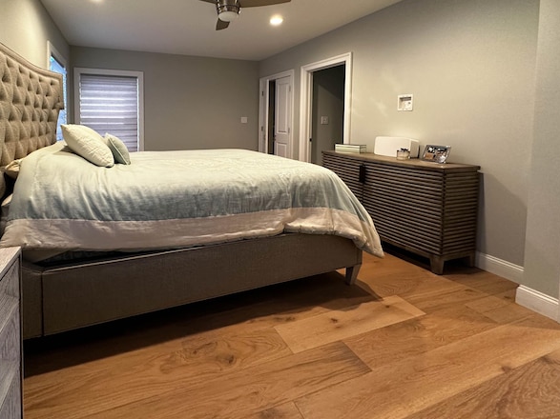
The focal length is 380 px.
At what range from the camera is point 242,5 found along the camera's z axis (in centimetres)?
331

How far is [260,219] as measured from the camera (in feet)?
6.98

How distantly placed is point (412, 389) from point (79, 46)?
6378 mm

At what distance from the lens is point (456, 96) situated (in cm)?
307

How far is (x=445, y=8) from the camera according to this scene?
3.12m

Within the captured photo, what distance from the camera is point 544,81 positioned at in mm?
2079

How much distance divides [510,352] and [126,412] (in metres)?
1.70

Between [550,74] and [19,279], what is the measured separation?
2624 millimetres

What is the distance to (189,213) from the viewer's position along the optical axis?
1919 mm

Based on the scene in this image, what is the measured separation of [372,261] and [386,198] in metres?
0.57

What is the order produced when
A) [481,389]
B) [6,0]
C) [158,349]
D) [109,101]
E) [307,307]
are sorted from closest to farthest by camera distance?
[481,389], [158,349], [307,307], [6,0], [109,101]

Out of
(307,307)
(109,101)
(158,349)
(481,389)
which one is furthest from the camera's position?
(109,101)

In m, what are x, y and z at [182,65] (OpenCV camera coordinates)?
(-1.64, -2.44, 6.34)

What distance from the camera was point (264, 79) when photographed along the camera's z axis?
664 centimetres

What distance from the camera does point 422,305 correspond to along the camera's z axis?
7.51ft

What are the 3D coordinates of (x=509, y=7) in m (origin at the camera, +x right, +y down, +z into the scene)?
(1.62, -1.43, 2.63)

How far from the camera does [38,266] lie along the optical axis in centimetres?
164

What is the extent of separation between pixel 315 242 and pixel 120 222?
1119 millimetres

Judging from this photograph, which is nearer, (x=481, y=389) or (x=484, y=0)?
(x=481, y=389)

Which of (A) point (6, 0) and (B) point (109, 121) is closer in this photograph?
(A) point (6, 0)

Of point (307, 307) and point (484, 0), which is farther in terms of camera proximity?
point (484, 0)

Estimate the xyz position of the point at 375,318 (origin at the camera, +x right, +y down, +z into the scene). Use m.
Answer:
(0.53, 0.61, 2.11)

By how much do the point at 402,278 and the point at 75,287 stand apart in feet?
6.83
